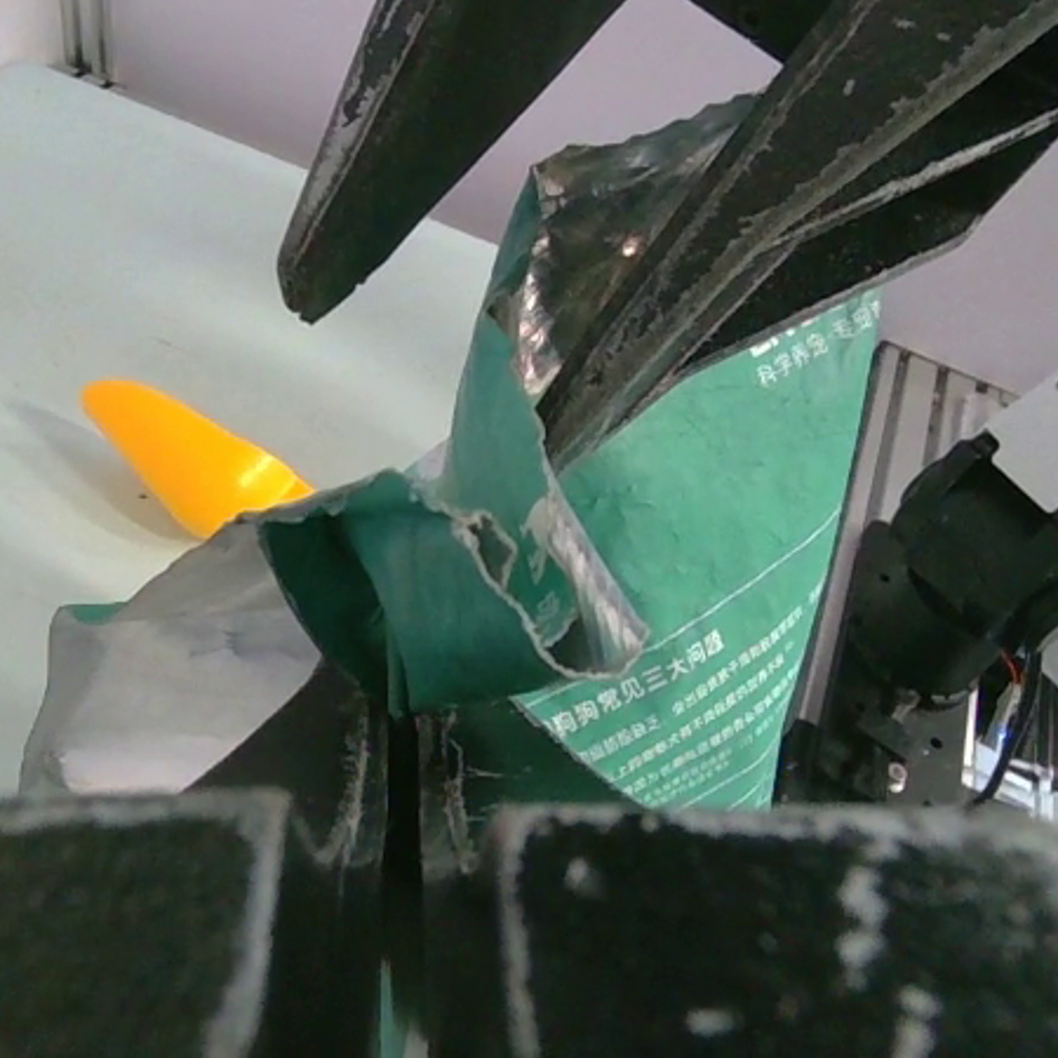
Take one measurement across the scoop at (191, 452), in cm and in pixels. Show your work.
Physical size ~ 4.9 cm
Edge pixels: (161, 505), (209, 421)
Size in the image = sqrt((209 - 161)**2 + (505 - 421)**2) = 97 px
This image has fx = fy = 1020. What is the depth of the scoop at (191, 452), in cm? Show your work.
Distance from the camera = focal length * physical size / size in the image = 1020 * 4.9 / 97 = 51.5 cm
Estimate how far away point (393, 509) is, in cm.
9.1
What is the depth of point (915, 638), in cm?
50.2
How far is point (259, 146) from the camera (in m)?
0.90
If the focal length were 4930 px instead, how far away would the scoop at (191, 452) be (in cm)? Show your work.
Distance from the camera = focal length * physical size / size in the image = 4930 * 4.9 / 97 = 249.0 cm
